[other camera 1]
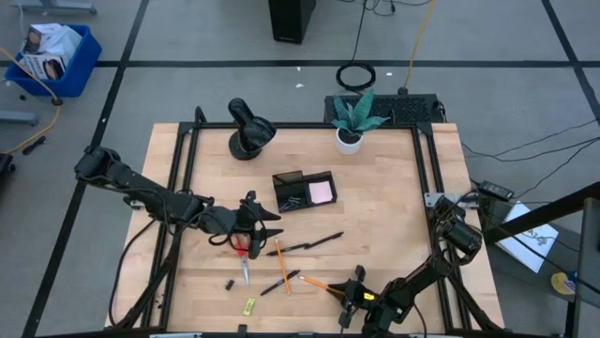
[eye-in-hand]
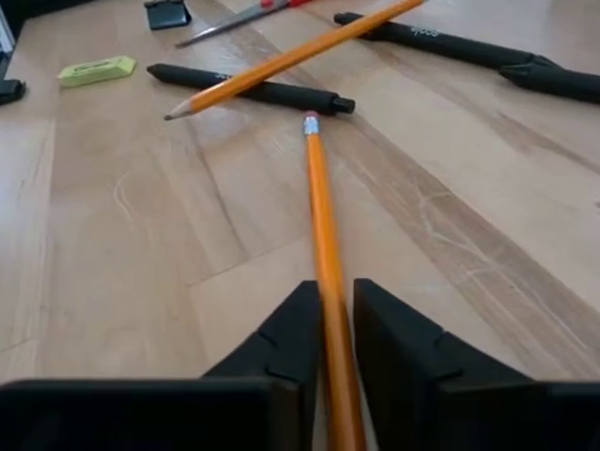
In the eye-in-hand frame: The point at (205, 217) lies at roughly ten centimetres from the camera.
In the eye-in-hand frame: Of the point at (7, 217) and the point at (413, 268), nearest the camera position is the point at (413, 268).
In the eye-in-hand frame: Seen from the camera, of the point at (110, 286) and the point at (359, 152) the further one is the point at (359, 152).
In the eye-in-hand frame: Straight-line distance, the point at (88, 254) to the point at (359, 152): eight centimetres.
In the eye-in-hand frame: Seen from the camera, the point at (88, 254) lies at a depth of ten centimetres.
